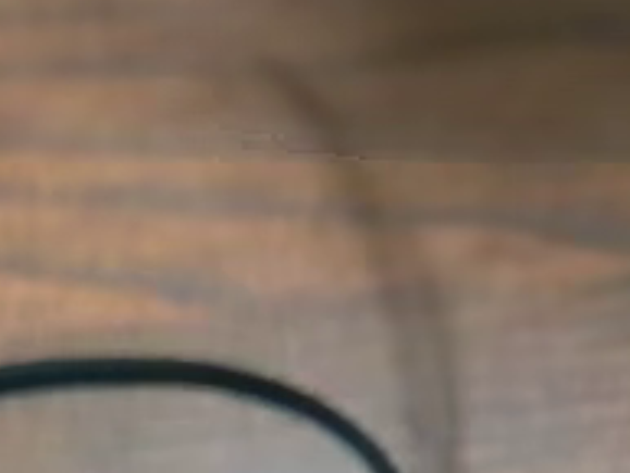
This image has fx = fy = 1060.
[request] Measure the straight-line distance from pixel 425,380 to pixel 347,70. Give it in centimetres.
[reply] 7.1 cm
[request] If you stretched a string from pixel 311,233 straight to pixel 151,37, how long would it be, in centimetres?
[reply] 5.9 cm
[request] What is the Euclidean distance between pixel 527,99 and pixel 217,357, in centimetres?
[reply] 8.9 cm
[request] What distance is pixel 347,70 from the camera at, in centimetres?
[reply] 24.0 cm
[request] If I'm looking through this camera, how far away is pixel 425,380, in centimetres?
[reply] 22.9 cm
